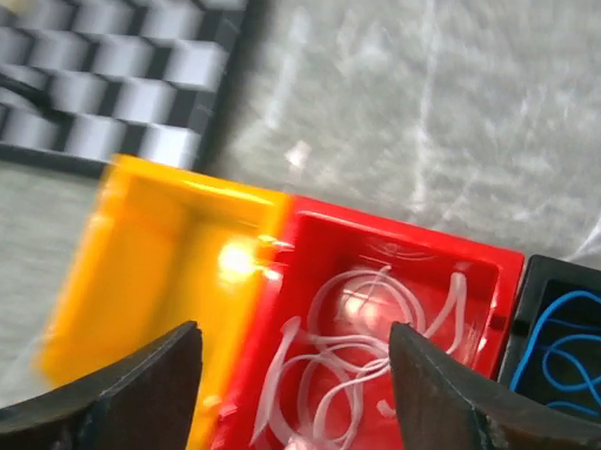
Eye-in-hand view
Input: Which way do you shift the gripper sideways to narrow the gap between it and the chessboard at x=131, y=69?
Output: left
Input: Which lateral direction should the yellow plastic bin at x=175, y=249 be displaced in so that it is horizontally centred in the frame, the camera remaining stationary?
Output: right
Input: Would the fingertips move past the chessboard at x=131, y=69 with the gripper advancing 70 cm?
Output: yes
